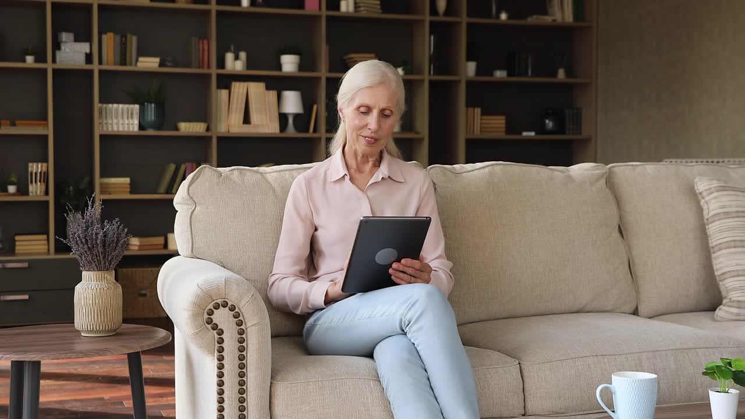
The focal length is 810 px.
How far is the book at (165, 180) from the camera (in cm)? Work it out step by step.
Edge pixels: (171, 163), (160, 193)
Actual span ≈ 21.8 cm
Span in the image = √((171 − 160)² + (193 − 163)²) = 32 px
Distance from the camera = focal length × actual span ÷ span in the image = 810 × 21.8 ÷ 32 = 551.8 cm
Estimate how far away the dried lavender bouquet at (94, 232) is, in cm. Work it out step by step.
Edge pixels: (71, 207), (114, 268)
Actual span ≈ 20.0 cm
Span in the image = √((114 − 71)² + (268 − 207)²) = 75 px
Distance from the camera = focal length × actual span ÷ span in the image = 810 × 20.0 ÷ 75 = 216.0 cm
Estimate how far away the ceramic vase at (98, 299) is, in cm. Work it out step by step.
Edge pixels: (98, 271), (98, 336)
Actual span ≈ 17.1 cm
Span in the image = 336 − 271 = 65 px
Distance from the camera = focal length × actual span ÷ span in the image = 810 × 17.1 ÷ 65 = 213.1 cm
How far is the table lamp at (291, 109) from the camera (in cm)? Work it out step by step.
Edge pixels: (291, 90), (291, 133)
Actual span ≈ 29.2 cm
Span in the image = 133 − 90 = 43 px
Distance from the camera = focal length × actual span ÷ span in the image = 810 × 29.2 ÷ 43 = 550.0 cm
